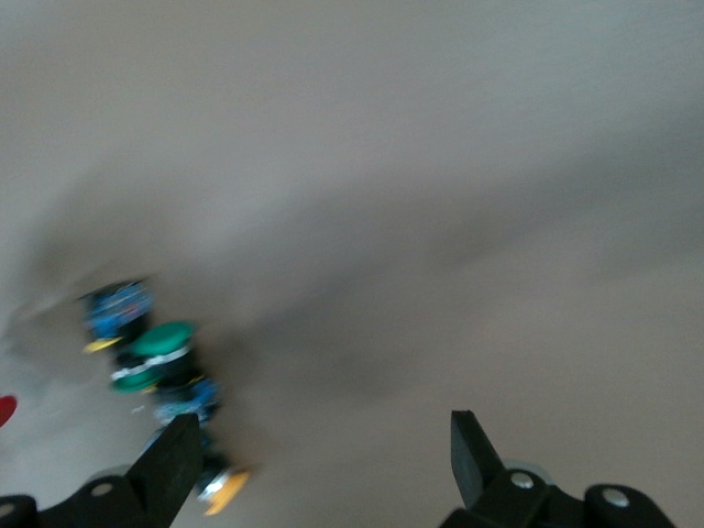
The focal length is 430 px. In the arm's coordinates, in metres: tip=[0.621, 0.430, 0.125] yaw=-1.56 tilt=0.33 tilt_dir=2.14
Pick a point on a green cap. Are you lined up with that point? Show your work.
Green cap: pixel (166, 341)
Where the gripper would land: (389, 303)
Gap right in the picture: about -0.149 m
Gap up in the picture: about -0.029 m
Picture right, in the arm's axes = (cos(yaw), sin(yaw)) = (cos(-1.56), sin(-1.56)) = (0.011, -1.000)
Picture up, in the arm's axes = (-sin(yaw), cos(yaw)) = (1.000, 0.011)
Move = gap right * picture right + gap up * picture up = -0.149 * (0.011, -1.000) + (-0.029) * (1.000, 0.011) = (-0.031, 0.149) m
New position = tip + move = (0.621, 0.430) + (-0.031, 0.149) = (0.590, 0.579) m
Distance to move = sqrt((-0.031)^2 + 0.149^2) = 0.152 m
Lined up (within 0.02 m)? 0.152 >= 0.02, so no
